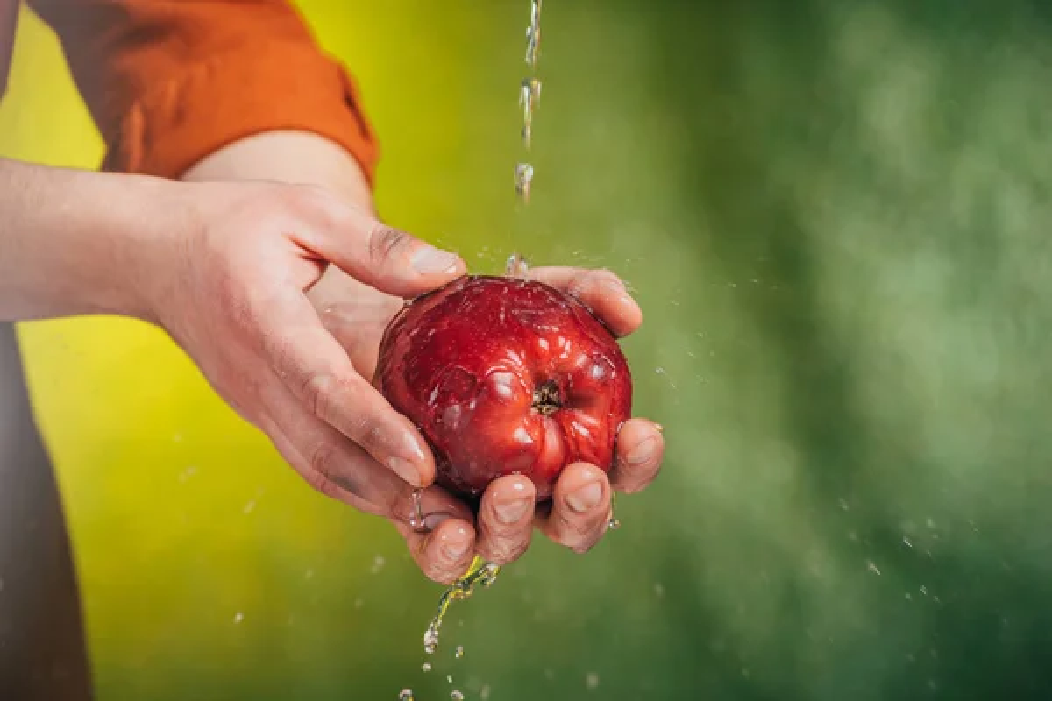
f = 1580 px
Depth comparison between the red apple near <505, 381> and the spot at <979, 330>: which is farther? spot at <979, 330>
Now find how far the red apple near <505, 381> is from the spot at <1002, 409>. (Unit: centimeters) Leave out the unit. 28.4
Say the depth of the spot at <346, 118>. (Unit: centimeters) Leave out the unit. 69.7
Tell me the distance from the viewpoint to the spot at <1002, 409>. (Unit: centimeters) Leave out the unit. 66.7
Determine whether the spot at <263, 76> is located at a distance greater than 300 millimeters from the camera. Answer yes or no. Yes
